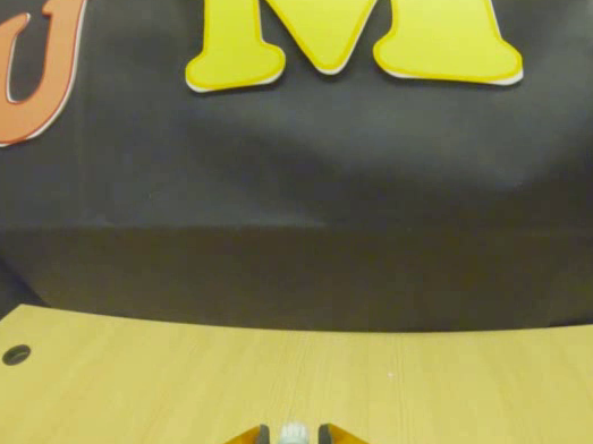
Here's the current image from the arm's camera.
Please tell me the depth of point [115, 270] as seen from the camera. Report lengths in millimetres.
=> 468 millimetres
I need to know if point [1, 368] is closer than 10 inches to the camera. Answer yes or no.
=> no
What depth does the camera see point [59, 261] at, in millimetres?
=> 475 millimetres
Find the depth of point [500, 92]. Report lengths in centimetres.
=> 31.1 centimetres
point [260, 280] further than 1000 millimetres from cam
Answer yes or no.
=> no
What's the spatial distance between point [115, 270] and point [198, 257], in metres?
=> 0.138 metres
